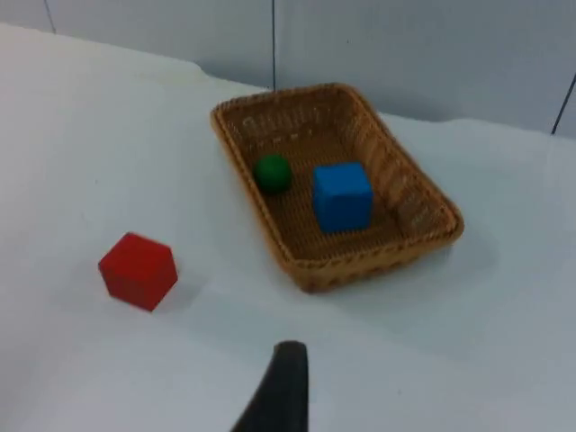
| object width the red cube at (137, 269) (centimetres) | 7 |
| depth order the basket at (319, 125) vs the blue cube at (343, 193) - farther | basket |
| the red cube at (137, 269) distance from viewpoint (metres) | 0.49 |
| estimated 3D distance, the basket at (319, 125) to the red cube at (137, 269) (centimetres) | 32 |
